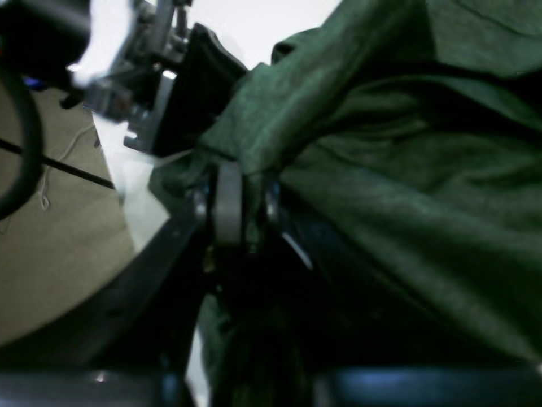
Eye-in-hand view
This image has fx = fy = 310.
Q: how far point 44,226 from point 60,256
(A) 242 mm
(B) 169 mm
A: B
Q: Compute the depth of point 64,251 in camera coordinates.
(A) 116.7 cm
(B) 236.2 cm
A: A
